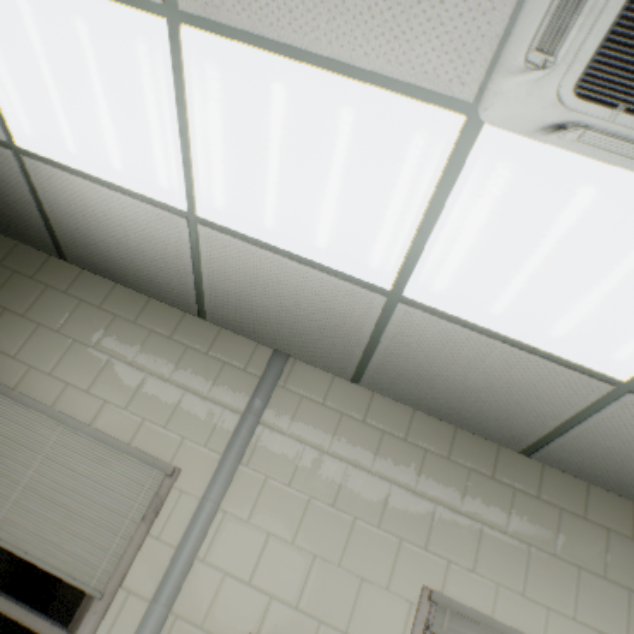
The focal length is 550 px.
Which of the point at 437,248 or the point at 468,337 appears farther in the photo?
the point at 468,337

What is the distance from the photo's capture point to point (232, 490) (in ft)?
9.60

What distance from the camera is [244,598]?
2695mm

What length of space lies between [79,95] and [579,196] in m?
1.88

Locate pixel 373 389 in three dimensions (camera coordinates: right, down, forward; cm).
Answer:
(31, 41, 325)

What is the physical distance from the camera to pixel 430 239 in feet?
6.82

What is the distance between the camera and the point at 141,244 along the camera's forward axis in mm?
2904

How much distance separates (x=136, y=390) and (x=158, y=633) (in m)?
1.20

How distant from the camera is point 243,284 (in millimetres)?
2844

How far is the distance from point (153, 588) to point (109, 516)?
1.31 ft

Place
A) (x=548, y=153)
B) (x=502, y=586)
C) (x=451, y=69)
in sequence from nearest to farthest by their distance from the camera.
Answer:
(x=451, y=69)
(x=548, y=153)
(x=502, y=586)

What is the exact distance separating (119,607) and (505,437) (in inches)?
83.9

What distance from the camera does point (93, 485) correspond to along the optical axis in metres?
2.78

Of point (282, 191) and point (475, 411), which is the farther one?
point (475, 411)

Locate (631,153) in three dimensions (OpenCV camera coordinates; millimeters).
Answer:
(809, -428, 1465)

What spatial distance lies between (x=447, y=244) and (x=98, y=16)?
1471 mm

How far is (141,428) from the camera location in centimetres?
301

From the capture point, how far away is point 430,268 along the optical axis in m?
2.21

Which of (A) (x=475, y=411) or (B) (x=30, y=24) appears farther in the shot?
(A) (x=475, y=411)

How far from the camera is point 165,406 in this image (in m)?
3.09

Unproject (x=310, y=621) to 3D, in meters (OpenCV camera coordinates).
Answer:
(-0.05, 1.42, 2.69)

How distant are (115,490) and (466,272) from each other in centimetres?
201

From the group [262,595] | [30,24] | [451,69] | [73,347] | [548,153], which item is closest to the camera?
[451,69]
